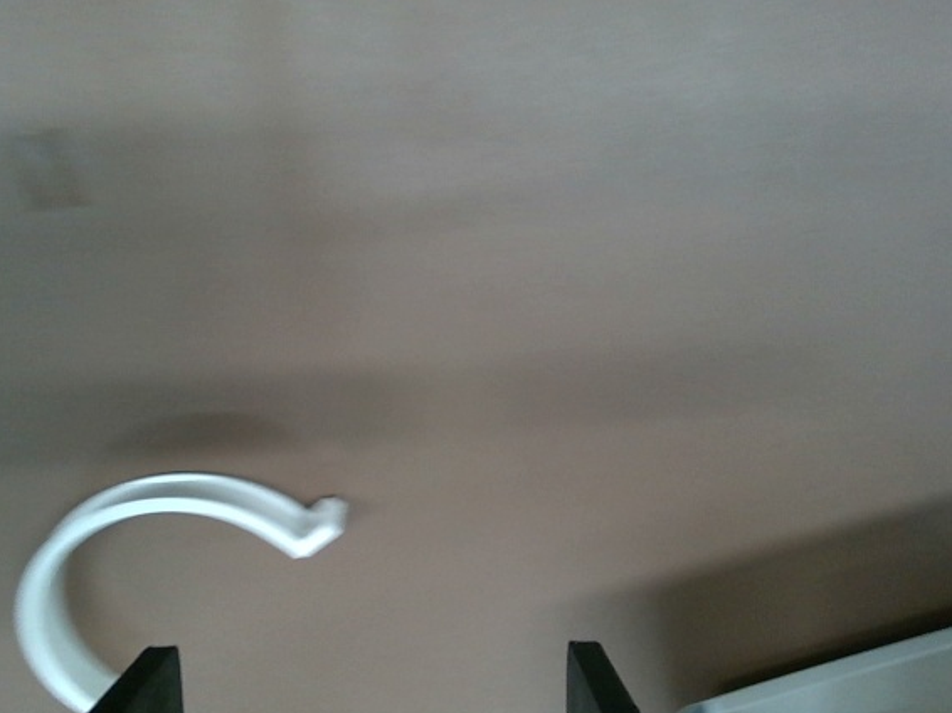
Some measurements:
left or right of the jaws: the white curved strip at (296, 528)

Left, no doubt.

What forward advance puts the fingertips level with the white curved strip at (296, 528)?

Still 15.9 centimetres.

